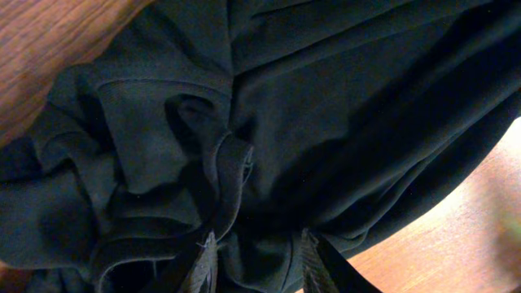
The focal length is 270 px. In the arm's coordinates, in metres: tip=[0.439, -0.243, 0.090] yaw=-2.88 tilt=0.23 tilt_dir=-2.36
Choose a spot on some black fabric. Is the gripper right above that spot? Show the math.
Black fabric: at (364, 88)
Going straight down, the gripper lands at: (242, 184)
Error right in the image ≈ 0.091 m
Error up in the image ≈ 0.042 m
Image right, in the arm's axes = (cos(yaw), sin(yaw)) = (cos(-2.88), sin(-2.88)) = (-0.966, -0.259)
Image up, in the arm's axes = (-sin(yaw), cos(yaw)) = (0.259, -0.966)
Move = error right × image right + error up × image up = 0.091 × (-0.966, -0.259) + 0.042 × (0.259, -0.966) = (-0.077, -0.064) m
Target = tip + move = (0.439, -0.243) + (-0.077, -0.064) = (0.362, -0.307) m
Distance to move = √((-0.077)² + (-0.064)²) = 0.100 m
Lined up (within 0.02 m)? 0.100 ≥ 0.02, so no
